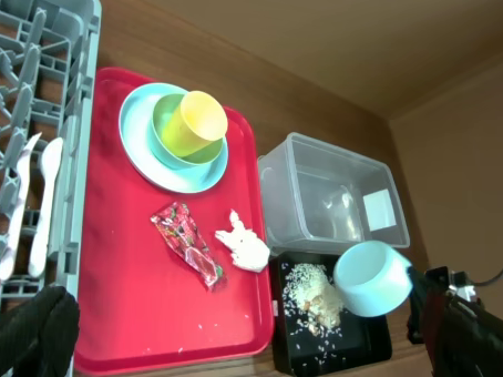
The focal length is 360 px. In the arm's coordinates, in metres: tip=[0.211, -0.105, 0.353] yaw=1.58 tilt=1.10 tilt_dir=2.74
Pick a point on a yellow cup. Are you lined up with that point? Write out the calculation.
Yellow cup: pixel (196, 126)
Where the gripper would land if lowered straight down: (19, 351)
Offset right in the picture ≈ 0.121 m
Offset up in the picture ≈ 0.274 m
Picture right, in the arm's axes = (cos(yaw), sin(yaw)) = (cos(1.58), sin(1.58)) = (-0.009, 1.000)
Picture up, in the arm's axes = (-sin(yaw), cos(yaw)) = (-1.000, -0.009)
Move = offset right × picture right + offset up × picture up = 0.121 × (-0.009, 1.000) + 0.274 × (-1.000, -0.009) = (-0.275, 0.119) m
Target = tip + move = (0.211, -0.105) + (-0.275, 0.119) = (-0.064, 0.014) m
Length of the move = √((-0.275)² + 0.119²) = 0.300 m
Lined up (within 0.02 m)? 0.300 ≥ 0.02, so no
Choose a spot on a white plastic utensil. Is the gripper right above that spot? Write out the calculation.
White plastic utensil: pixel (51, 159)
Where the gripper would land if lowered straight down: (19, 351)
Offset right in the picture ≈ -0.027 m (measured in the arm's xy plane; from this camera angle, the point appears right of the landing spot)
Offset up in the picture ≈ 0.190 m
Picture right, in the arm's axes = (cos(yaw), sin(yaw)) = (cos(1.58), sin(1.58)) = (-0.009, 1.000)
Picture up, in the arm's axes = (-sin(yaw), cos(yaw)) = (-1.000, -0.009)
Move = offset right × picture right + offset up × picture up = -0.027 × (-0.009, 1.000) + 0.190 × (-1.000, -0.009) = (-0.190, -0.029) m
Target = tip + move = (0.211, -0.105) + (-0.190, -0.029) = (0.021, -0.134) m
Length of the move = √((-0.190)² + (-0.029)²) = 0.192 m
Lined up (within 0.02 m)? 0.192 ≥ 0.02, so no
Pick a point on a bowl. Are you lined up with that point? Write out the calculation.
Bowl: pixel (203, 156)
Where the gripper would land if lowered straight down: (19, 351)
Offset right in the picture ≈ 0.159 m
Offset up in the picture ≈ 0.265 m
Picture right, in the arm's axes = (cos(yaw), sin(yaw)) = (cos(1.58), sin(1.58)) = (-0.009, 1.000)
Picture up, in the arm's axes = (-sin(yaw), cos(yaw)) = (-1.000, -0.009)
Move = offset right × picture right + offset up × picture up = 0.159 × (-0.009, 1.000) + 0.265 × (-1.000, -0.009) = (-0.266, 0.157) m
Target = tip + move = (0.211, -0.105) + (-0.266, 0.157) = (-0.055, 0.052) m
Length of the move = √((-0.266)² + 0.157²) = 0.309 m
Lined up (within 0.02 m)? 0.309 ≥ 0.02, so no
